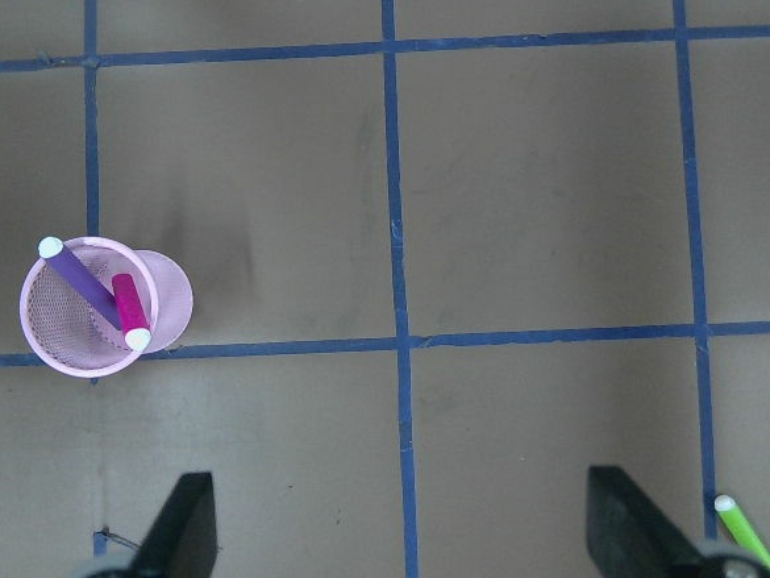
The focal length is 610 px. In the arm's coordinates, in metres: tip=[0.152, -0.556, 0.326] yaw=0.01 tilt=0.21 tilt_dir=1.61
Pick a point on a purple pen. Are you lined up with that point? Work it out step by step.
Purple pen: pixel (83, 282)
Spot straight below the gripper: (372, 373)
Error right in the image ≈ -0.181 m
Error up in the image ≈ 0.069 m
Image right, in the arm's axes = (cos(yaw), sin(yaw)) = (cos(0.01), sin(0.01)) = (1.000, 0.010)
Image up, in the arm's axes = (-sin(yaw), cos(yaw)) = (-0.010, 1.000)
Move = error right · image right + error up · image up = -0.181 · (1.000, 0.010) + 0.069 · (-0.010, 1.000) = (-0.182, 0.067) m
Goal = tip + move = (0.152, -0.556) + (-0.182, 0.067) = (-0.030, -0.489) m
Distance to move = √((-0.182)² + 0.067²) = 0.194 m
Lined up (within 0.02 m)? 0.194 ≥ 0.02, so no
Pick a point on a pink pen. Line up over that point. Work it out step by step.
Pink pen: pixel (129, 304)
Spot straight below the gripper: (372, 373)
Error right in the image ≈ -0.159 m
Error up in the image ≈ 0.056 m
Image right, in the arm's axes = (cos(yaw), sin(yaw)) = (cos(0.01), sin(0.01)) = (1.000, 0.010)
Image up, in the arm's axes = (-sin(yaw), cos(yaw)) = (-0.010, 1.000)
Move = error right · image right + error up · image up = -0.159 · (1.000, 0.010) + 0.056 · (-0.010, 1.000) = (-0.160, 0.054) m
Goal = tip + move = (0.152, -0.556) + (-0.160, 0.054) = (-0.008, -0.502) m
Distance to move = √((-0.160)² + 0.054²) = 0.169 m
Lined up before the move (within 0.02 m)? 0.169 ≥ 0.02, so no
